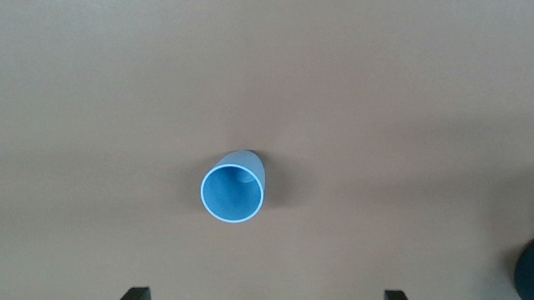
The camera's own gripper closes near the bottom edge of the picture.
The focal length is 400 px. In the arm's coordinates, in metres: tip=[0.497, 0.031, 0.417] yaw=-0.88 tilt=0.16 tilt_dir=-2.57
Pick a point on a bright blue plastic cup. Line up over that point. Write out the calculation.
Bright blue plastic cup: at (234, 185)
Spot straight below the gripper: (291, 118)
Gap right in the picture ~ -0.084 m
Gap up in the picture ~ -0.095 m
Picture right, in the arm's axes = (cos(yaw), sin(yaw)) = (cos(-0.88), sin(-0.88)) = (0.637, -0.771)
Picture up, in the arm's axes = (-sin(yaw), cos(yaw)) = (0.771, 0.637)
Move = gap right * picture right + gap up * picture up = -0.084 * (0.637, -0.771) + (-0.095) * (0.771, 0.637) = (-0.127, 0.004) m
Target = tip + move = (0.497, 0.031) + (-0.127, 0.004) = (0.370, 0.035) m
Length of the move = sqrt((-0.127)**2 + 0.004**2) = 0.127 m
Lined up before the move (within 0.02 m)? 0.127 >= 0.02, so no
